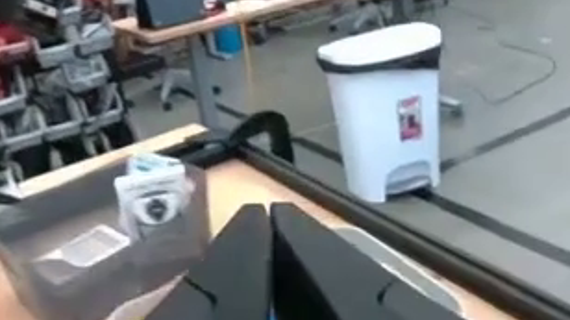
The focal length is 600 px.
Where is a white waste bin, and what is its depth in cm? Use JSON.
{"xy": [378, 63], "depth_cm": 209.1}
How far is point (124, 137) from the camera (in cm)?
246.9
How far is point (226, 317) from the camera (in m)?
0.064
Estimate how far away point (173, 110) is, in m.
3.867
